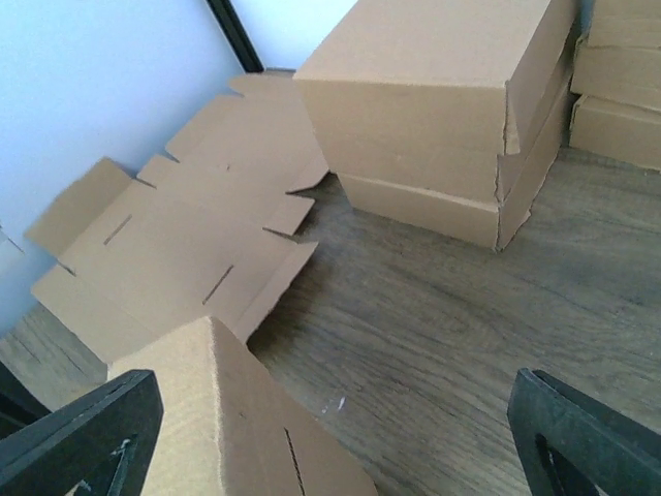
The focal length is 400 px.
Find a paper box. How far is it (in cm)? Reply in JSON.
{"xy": [609, 72], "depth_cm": 37.5}
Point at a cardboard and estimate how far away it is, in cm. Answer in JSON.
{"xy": [618, 131], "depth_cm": 39.2}
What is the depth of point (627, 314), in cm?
32.5
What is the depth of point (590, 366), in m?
0.314
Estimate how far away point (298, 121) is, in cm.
63.9
